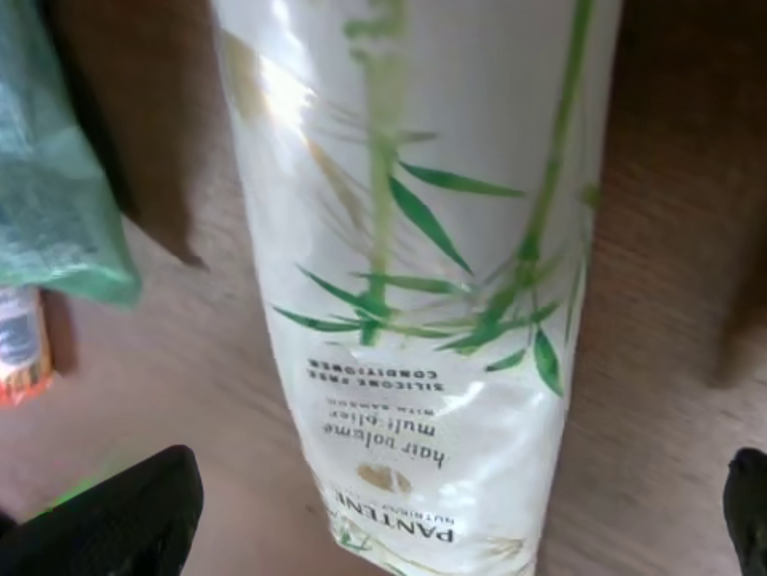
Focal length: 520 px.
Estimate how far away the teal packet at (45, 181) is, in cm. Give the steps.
Actual size ≈ 6.5 cm
Endpoints: (45, 31), (45, 287)
Apparent size = 287 − 31 = 256 px
Depth = focal length × actual size / apparent size = 520 × 6.5 / 256 = 13.2 cm
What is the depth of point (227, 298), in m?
0.156
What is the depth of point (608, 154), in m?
0.092
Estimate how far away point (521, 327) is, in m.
0.087
